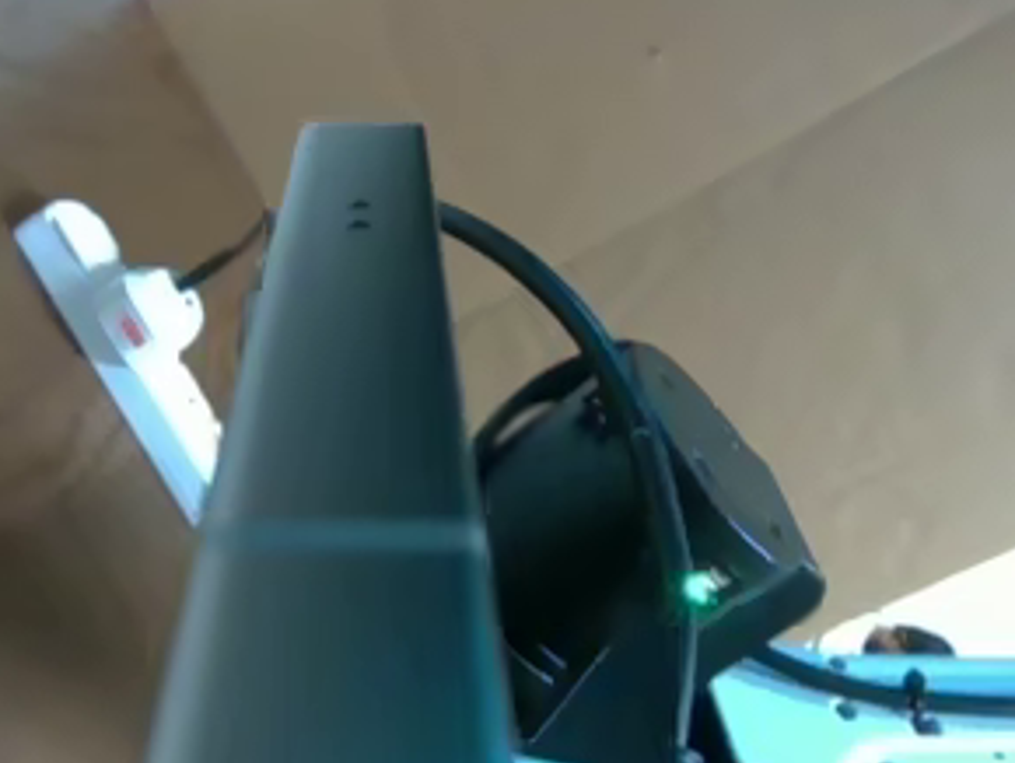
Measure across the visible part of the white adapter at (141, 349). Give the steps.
True span ≈ 7.0 cm
Edges: (98, 377), (201, 311)
Span in the image = sqrt((201 - 98)^2 + (377 - 311)^2) = 122 px
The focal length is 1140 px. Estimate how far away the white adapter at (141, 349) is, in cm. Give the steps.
Depth = focal length * true span / span in the image = 1140 * 7.0 / 122 = 65.4 cm
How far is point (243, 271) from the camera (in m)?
0.953
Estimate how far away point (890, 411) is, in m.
0.958
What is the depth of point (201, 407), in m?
0.689
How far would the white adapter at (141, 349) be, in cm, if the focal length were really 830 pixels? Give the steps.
Depth = focal length * true span / span in the image = 830 * 7.0 / 122 = 47.6 cm
